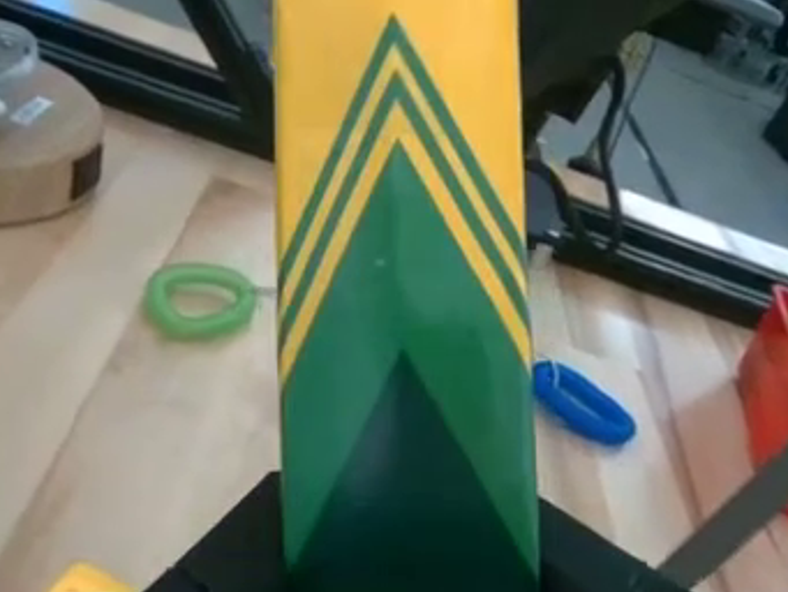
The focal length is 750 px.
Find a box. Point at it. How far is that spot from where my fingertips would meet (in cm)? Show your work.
Where the fingertips would meet: at (399, 503), depth ≈ 10.9 cm
Box: at (403, 301), depth ≈ 7.4 cm
Forward = object depth - fingertip depth = 7.4 - 10.9 = -3.5 cm
Right of the fingertips ≈ -0.3 cm
Down from the fingertips ≈ -2.6 cm
Straight-line distance = √(forward² + right² + down²) = √((-3.5)² + (-0.3)² + (-2.6)²) = 4.4 cm
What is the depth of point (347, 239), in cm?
7.5
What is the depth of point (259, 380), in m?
0.33
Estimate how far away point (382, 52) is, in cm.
7.5
